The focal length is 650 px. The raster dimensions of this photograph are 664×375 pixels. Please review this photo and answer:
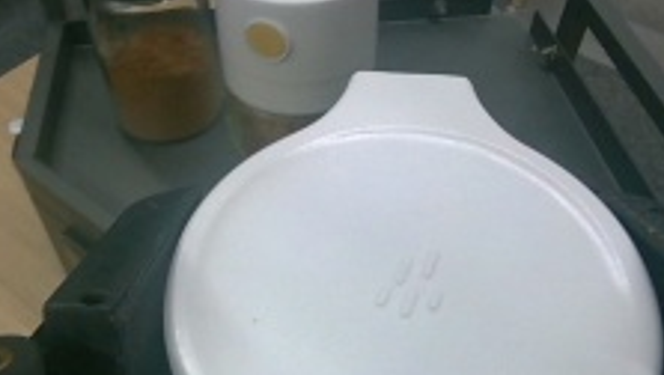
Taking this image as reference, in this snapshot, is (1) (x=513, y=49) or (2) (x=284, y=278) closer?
(2) (x=284, y=278)

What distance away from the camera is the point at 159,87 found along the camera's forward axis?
0.330 meters

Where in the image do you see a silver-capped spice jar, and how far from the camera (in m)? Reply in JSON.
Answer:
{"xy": [150, 22], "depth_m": 0.308}

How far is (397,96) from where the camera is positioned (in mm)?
109

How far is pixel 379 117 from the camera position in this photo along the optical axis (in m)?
0.099

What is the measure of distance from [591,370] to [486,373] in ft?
0.038

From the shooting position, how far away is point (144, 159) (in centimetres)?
35.4

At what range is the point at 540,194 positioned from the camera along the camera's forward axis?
87 mm

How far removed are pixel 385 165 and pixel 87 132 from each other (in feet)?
1.024

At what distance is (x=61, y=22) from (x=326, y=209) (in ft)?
1.244

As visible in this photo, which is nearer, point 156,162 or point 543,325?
point 543,325

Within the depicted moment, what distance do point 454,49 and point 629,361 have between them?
0.394m

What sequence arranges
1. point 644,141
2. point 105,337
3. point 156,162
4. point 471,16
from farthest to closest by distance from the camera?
point 644,141, point 471,16, point 156,162, point 105,337

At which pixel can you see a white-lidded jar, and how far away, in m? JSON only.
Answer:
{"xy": [293, 7], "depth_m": 0.223}

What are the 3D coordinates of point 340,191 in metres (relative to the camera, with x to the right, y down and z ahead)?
(0.001, 0.001, 0.088)

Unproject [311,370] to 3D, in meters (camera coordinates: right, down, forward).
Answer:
(-0.002, 0.020, 0.072)

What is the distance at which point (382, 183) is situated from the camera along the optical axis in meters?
0.089

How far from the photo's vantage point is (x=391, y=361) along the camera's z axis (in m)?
0.073

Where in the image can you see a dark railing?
(659, 129)

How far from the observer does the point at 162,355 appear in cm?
8.1
